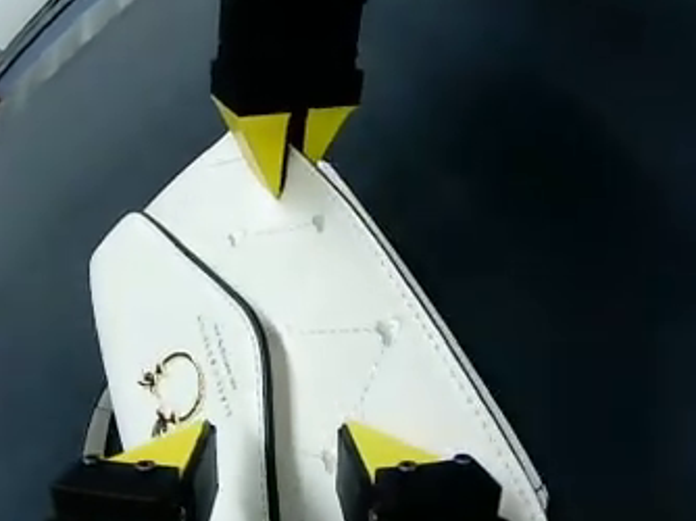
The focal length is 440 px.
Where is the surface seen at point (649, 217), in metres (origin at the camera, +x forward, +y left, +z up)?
(0.168, -0.140, 0.020)

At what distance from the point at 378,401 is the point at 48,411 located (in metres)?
0.254

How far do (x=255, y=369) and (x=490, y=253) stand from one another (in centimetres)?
11.4

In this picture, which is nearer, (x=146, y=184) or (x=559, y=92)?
(x=559, y=92)

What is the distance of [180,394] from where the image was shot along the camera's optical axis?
5.96 inches

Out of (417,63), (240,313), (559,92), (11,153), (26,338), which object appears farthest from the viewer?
(11,153)

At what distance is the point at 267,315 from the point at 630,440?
0.151 metres

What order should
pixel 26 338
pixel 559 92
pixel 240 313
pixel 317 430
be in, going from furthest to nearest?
1. pixel 26 338
2. pixel 559 92
3. pixel 240 313
4. pixel 317 430

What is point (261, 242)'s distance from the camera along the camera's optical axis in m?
0.169

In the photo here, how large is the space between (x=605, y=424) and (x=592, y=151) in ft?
0.413

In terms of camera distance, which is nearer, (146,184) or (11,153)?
(146,184)

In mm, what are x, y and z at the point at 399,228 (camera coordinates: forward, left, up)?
(211, -25, 15)

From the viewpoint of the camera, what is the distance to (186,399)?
0.149 m

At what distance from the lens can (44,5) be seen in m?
0.969

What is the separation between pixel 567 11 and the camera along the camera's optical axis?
0.230 metres

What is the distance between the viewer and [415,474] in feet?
0.258

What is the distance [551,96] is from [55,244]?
38.6 centimetres

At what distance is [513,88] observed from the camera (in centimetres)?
22.1

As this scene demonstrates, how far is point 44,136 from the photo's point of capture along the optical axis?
1.432 feet

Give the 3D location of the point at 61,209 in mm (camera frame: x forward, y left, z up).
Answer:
(341, 259, 49)

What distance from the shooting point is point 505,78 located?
0.741ft

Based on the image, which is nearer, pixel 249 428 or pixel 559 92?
pixel 249 428

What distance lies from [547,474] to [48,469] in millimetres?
294
